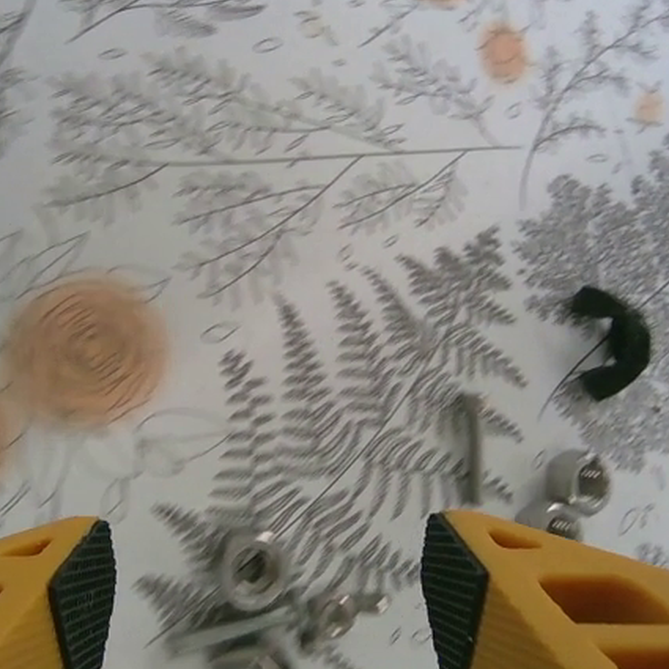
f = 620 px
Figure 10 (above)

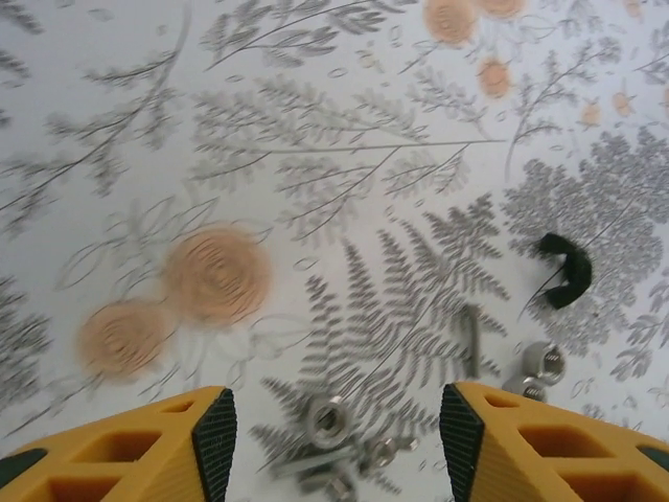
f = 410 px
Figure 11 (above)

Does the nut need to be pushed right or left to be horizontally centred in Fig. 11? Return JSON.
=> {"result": "left"}
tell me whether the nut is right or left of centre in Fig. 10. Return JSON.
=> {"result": "right"}
